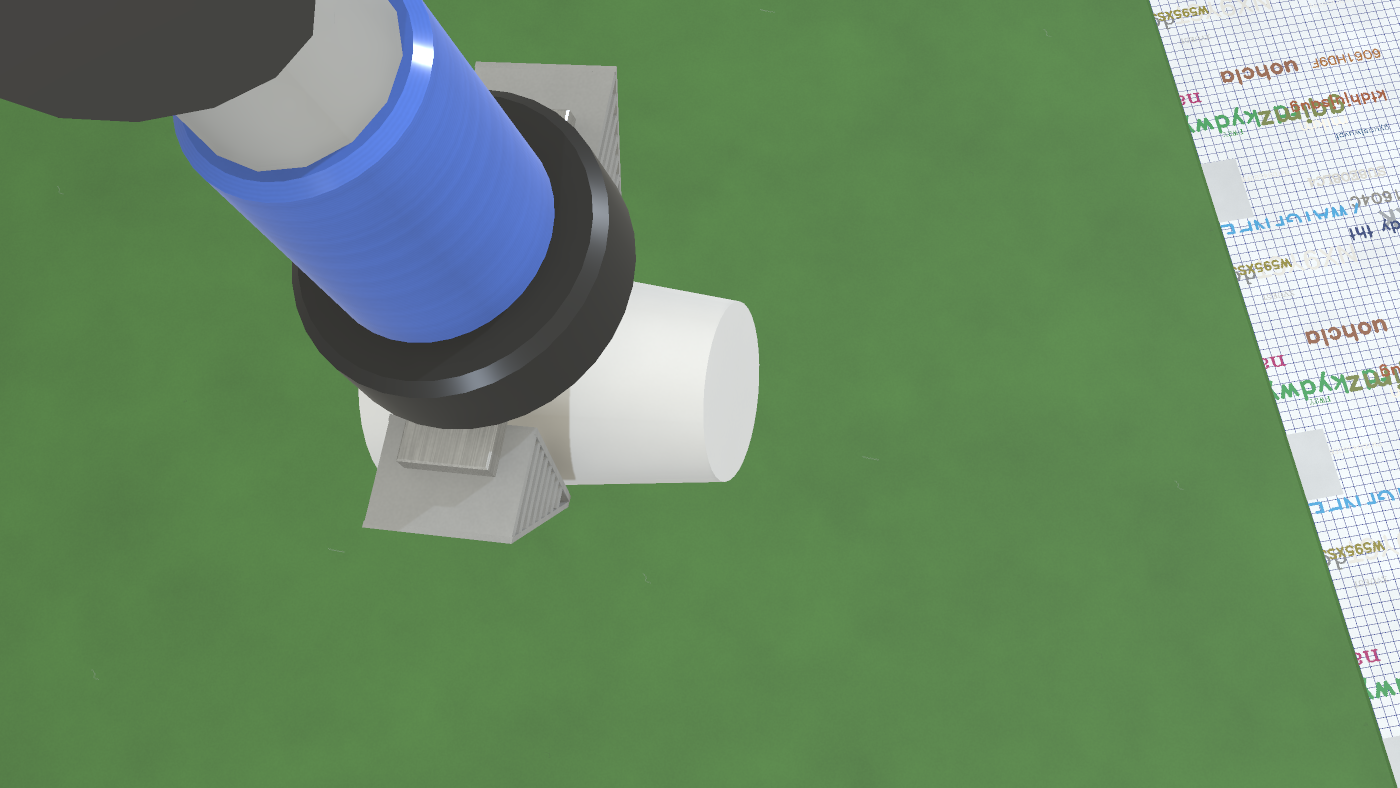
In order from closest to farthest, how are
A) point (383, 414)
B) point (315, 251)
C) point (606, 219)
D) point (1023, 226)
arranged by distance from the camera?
point (315, 251)
point (606, 219)
point (383, 414)
point (1023, 226)

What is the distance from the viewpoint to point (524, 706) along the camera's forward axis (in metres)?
0.814

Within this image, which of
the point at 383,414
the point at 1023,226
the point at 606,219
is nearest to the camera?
the point at 606,219

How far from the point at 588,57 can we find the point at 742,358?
39.3 centimetres

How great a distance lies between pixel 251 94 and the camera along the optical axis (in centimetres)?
38.7

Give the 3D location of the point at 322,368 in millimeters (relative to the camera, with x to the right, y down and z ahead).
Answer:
(-155, -10, 870)

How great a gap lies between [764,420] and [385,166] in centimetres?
45.9

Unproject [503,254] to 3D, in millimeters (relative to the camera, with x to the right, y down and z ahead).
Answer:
(-43, -30, 462)

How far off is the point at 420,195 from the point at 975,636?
0.450 meters

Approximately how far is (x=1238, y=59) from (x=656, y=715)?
1.251 metres

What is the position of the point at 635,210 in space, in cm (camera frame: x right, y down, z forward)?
(-2.7, -7.8, 89.9)

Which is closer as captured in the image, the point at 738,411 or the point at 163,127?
the point at 738,411

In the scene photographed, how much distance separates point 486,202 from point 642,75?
1.601 ft

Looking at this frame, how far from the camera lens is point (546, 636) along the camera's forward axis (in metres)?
0.825

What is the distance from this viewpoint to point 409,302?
0.458 m

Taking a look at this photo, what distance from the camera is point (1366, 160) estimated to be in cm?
184.1

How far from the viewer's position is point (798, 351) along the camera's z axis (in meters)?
0.872

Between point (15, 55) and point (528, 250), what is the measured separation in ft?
0.477

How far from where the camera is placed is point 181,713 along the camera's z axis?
81.3cm

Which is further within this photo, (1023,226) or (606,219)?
(1023,226)

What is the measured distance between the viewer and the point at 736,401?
0.563 m

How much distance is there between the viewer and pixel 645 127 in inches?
36.01

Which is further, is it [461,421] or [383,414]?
[383,414]
